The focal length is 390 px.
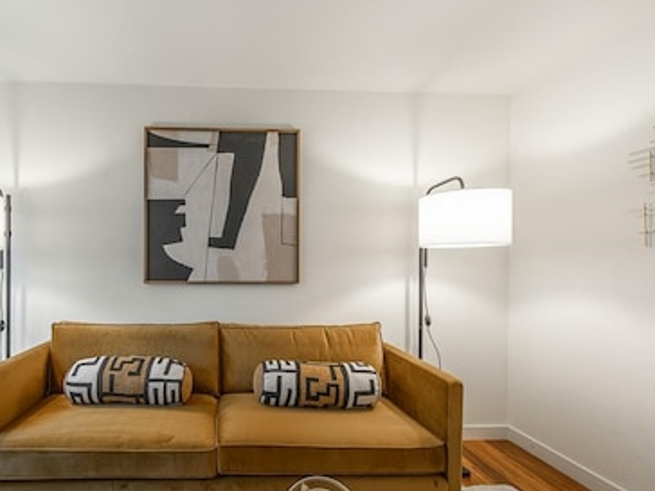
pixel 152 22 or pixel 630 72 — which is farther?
pixel 630 72

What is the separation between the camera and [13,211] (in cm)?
202

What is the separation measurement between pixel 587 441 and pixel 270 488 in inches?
68.3

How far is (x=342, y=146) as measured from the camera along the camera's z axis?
2663 millimetres

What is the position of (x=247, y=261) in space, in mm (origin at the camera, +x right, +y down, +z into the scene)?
(-536, 106, 2398)

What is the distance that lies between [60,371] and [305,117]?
6.98 ft

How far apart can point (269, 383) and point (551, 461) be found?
1.76 m

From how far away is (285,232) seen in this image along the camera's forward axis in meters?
2.47

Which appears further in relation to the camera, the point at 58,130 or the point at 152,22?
the point at 58,130

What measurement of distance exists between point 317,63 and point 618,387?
7.39 feet

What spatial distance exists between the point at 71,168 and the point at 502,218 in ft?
8.00

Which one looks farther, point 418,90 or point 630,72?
point 418,90

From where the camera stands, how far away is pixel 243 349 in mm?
2112

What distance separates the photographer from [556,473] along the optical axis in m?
2.44

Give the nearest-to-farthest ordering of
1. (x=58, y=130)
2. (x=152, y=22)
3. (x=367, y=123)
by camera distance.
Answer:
(x=152, y=22)
(x=58, y=130)
(x=367, y=123)

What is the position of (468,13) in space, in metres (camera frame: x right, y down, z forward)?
(0.58, -1.05, 2.07)

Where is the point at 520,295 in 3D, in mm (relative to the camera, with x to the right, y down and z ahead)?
(1148, 340, 2843)

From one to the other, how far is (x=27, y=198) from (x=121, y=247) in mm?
656

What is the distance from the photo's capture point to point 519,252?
2875mm

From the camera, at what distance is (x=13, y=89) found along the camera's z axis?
6.79ft

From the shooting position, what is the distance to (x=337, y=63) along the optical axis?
7.72 ft

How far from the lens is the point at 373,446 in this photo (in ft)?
5.38

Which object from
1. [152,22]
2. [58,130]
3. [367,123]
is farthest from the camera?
[367,123]
